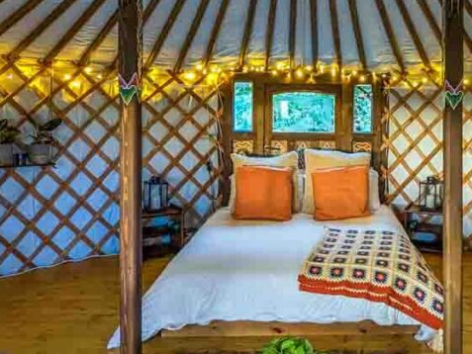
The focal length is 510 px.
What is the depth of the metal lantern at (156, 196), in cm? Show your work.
Edge pixels: (155, 175), (155, 211)
Physical span ≈ 34.3 cm
Span in the image = 211 - 175 = 36 px
Distance = focal length × physical span / span in the image = 510 × 34.3 / 36 = 485.9 cm
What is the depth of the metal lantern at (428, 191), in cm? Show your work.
Edge pixels: (430, 175), (430, 211)
Physical span ≈ 33.4 cm
Span in the image = 211 - 175 = 36 px
Distance = focal length × physical span / span in the image = 510 × 33.4 / 36 = 473.2 cm
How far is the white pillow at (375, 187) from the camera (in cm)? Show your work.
Edge pixels: (372, 167), (373, 211)
Physical span ≈ 37.0 cm
Span in the image = √((373 - 372)² + (211 - 167)²) = 44 px
Distance = focal length × physical span / span in the image = 510 × 37.0 / 44 = 428.9 cm
